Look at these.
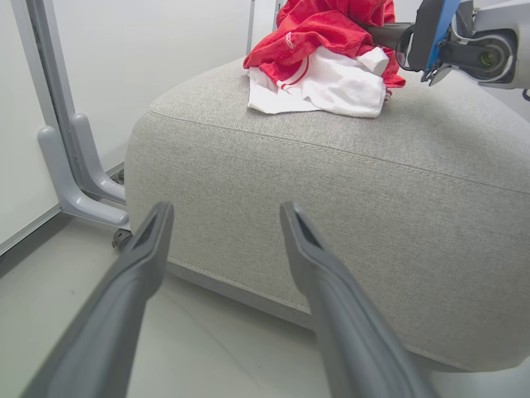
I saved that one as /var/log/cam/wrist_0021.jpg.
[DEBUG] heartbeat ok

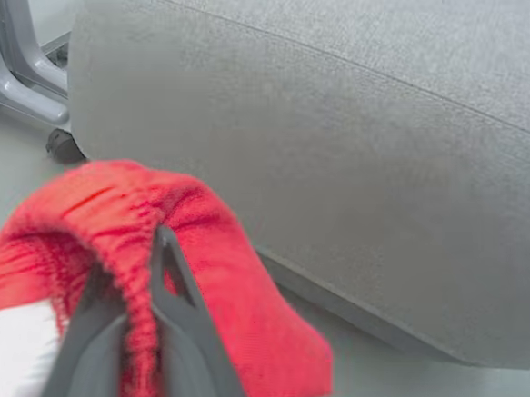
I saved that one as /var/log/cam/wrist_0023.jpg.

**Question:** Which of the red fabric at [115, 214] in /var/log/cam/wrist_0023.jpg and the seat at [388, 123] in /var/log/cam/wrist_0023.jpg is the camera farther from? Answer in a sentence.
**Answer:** Of the pair the red fabric at [115, 214] in /var/log/cam/wrist_0023.jpg and the seat at [388, 123] in /var/log/cam/wrist_0023.jpg, the one farther out is the seat.

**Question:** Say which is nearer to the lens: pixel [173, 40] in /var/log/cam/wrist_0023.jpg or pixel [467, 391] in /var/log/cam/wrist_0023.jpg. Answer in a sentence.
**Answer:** Depth-wise, of pixel [173, 40] in /var/log/cam/wrist_0023.jpg and pixel [467, 391] in /var/log/cam/wrist_0023.jpg, the nearer is pixel [173, 40] in /var/log/cam/wrist_0023.jpg.

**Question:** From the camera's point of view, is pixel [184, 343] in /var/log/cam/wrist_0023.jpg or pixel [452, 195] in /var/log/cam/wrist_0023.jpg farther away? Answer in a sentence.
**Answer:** Measured from the camera, the farther of pixel [452, 195] in /var/log/cam/wrist_0023.jpg and pixel [184, 343] in /var/log/cam/wrist_0023.jpg is pixel [452, 195] in /var/log/cam/wrist_0023.jpg.

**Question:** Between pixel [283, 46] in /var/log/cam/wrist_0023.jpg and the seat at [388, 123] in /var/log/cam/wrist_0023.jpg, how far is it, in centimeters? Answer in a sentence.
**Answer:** The seat at [388, 123] in /var/log/cam/wrist_0023.jpg and pixel [283, 46] in /var/log/cam/wrist_0023.jpg are 10.1 centimetres apart.

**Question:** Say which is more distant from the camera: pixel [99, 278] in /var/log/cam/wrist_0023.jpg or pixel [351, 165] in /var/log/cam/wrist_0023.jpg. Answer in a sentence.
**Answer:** Depth comparison of pixel [99, 278] in /var/log/cam/wrist_0023.jpg and pixel [351, 165] in /var/log/cam/wrist_0023.jpg: the farther is pixel [351, 165] in /var/log/cam/wrist_0023.jpg.

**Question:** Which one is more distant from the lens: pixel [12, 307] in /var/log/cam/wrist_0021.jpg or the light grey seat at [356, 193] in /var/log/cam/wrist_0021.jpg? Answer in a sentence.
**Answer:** Of pixel [12, 307] in /var/log/cam/wrist_0021.jpg and the light grey seat at [356, 193] in /var/log/cam/wrist_0021.jpg, the one sitting further away is pixel [12, 307] in /var/log/cam/wrist_0021.jpg.

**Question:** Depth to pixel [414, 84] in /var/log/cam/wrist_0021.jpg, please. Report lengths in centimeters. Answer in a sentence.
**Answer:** The distance from the camera to pixel [414, 84] in /var/log/cam/wrist_0021.jpg is 40.1 centimetres.

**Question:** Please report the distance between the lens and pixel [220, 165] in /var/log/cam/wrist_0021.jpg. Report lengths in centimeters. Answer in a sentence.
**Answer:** From the lens, pixel [220, 165] in /var/log/cam/wrist_0021.jpg is about 32.1 centimetres away.

